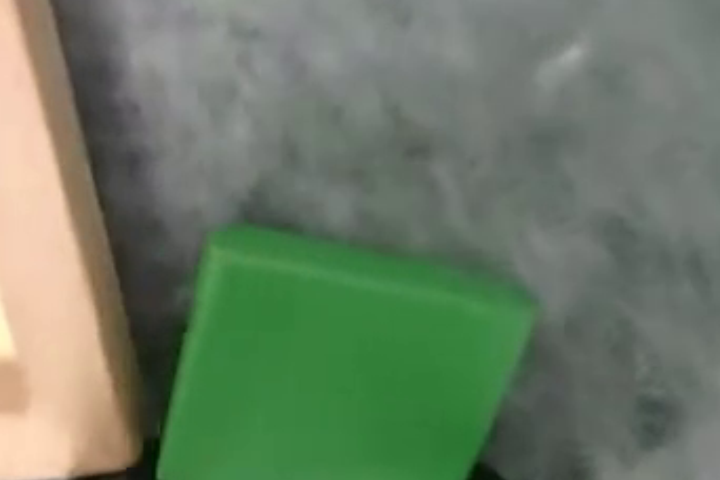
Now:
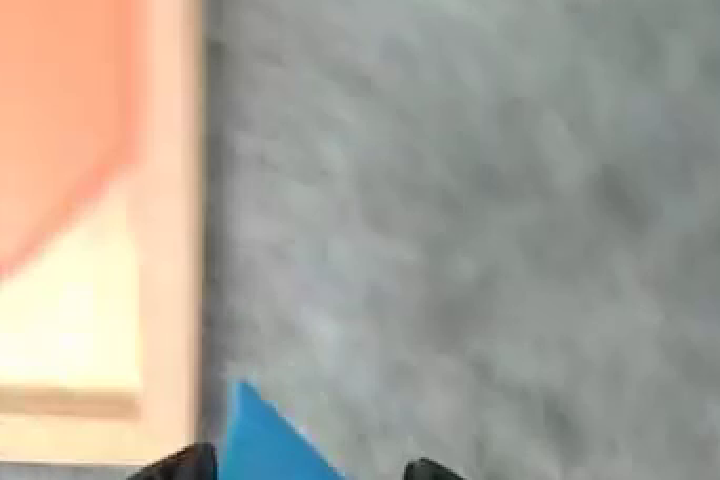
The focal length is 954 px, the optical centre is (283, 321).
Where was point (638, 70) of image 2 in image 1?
out of view
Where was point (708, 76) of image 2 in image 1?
out of view
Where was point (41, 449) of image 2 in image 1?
out of view
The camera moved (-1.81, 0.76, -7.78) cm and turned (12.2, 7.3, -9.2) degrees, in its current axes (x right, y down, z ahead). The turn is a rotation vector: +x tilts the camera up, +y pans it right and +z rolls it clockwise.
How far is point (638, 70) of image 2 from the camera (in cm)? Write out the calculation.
In image 1: out of view, so can't triangulate
Estimated depth ≈ 17.0 cm
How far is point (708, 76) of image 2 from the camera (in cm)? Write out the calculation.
In image 1: out of view, so can't triangulate
Estimated depth ≈ 17.0 cm
